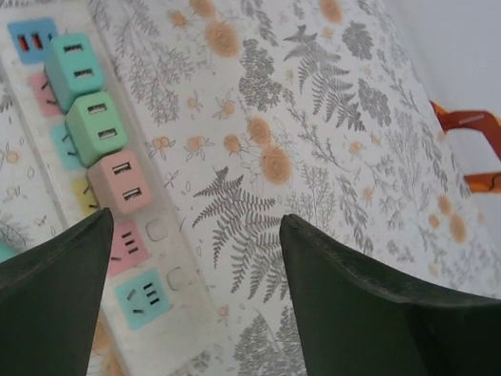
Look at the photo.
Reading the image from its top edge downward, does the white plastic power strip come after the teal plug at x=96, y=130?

yes

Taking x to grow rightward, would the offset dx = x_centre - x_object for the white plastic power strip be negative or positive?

positive

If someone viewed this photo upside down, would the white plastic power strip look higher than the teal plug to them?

yes

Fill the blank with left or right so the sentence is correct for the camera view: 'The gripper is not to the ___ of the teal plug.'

left

